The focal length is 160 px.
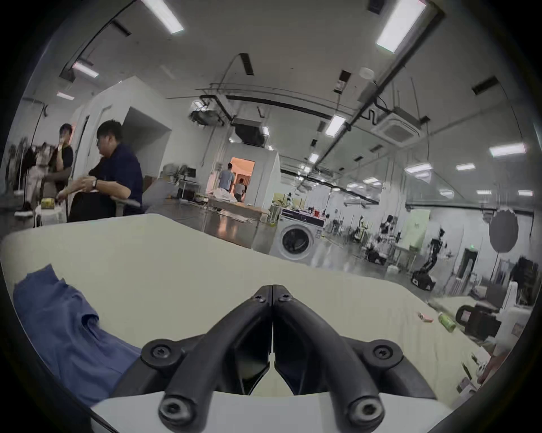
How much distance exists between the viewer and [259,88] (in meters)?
4.99

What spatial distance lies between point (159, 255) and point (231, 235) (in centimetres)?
271.3

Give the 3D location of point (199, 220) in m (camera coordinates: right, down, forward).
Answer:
(-1.730, 0.078, 3.589)

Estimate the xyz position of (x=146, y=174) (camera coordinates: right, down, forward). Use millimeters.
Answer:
(-4357, -1479, 4379)

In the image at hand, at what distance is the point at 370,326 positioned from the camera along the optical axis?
1.402ft

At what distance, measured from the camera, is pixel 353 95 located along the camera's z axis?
3986 mm

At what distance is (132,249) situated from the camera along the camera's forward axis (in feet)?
1.56

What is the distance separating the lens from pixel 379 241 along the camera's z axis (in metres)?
4.22

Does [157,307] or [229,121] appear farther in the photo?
[229,121]

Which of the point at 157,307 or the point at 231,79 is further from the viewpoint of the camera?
the point at 231,79

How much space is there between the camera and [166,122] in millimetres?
3839

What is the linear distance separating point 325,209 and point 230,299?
8.03 meters

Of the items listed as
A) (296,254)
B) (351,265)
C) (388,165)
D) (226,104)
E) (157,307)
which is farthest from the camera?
(388,165)

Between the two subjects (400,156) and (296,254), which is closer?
(296,254)

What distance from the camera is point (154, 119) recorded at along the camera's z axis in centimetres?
335.6

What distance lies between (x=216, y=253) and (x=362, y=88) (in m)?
6.06

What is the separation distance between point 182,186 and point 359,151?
8871mm

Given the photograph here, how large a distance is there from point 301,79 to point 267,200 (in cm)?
534.9

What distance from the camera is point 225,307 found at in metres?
0.41

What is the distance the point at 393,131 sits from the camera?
102.86 inches

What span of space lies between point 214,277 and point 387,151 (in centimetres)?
932.1

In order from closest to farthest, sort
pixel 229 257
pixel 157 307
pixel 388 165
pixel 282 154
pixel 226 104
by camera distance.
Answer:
pixel 157 307 < pixel 229 257 < pixel 226 104 < pixel 388 165 < pixel 282 154

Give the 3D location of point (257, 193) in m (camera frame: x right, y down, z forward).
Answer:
(-0.606, -1.024, 6.970)
